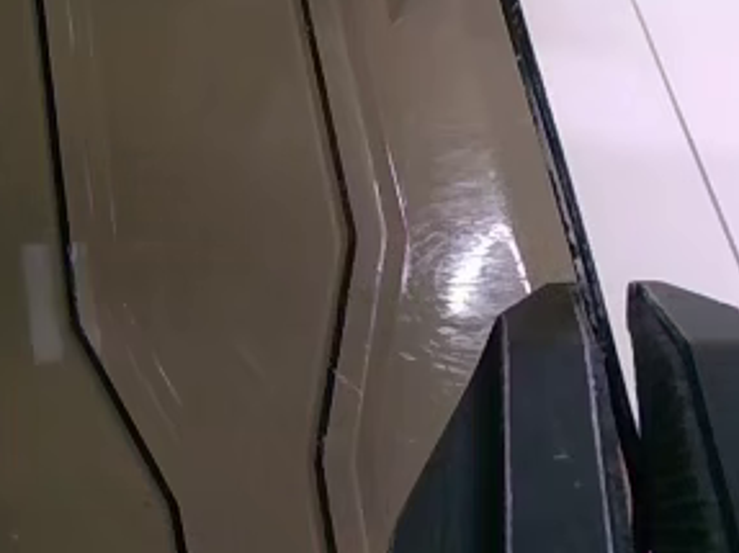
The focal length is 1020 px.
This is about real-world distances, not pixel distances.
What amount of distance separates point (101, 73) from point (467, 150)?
0.053m

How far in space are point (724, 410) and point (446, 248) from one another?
56 millimetres

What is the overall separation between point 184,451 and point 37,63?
58 mm

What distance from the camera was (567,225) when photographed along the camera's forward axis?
0.112 metres

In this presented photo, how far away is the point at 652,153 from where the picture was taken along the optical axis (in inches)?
10.05

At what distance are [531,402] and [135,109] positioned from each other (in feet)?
0.277

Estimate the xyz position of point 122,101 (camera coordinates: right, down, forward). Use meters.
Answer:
(-0.033, -0.023, 0.139)

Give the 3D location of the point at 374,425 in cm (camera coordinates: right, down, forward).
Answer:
(0.1, 1.8, 12.1)

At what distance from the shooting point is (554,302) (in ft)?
0.281

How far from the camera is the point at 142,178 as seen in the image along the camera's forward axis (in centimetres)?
13.6

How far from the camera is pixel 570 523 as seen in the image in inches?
2.50

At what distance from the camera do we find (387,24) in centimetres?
12.9

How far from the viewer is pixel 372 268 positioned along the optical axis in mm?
126

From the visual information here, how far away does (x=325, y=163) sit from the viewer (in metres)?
0.132

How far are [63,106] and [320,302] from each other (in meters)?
0.046

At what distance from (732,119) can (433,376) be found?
202mm

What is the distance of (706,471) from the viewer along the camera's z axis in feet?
0.213

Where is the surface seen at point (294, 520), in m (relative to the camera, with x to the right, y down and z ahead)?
(-0.008, 0.028, 0.119)
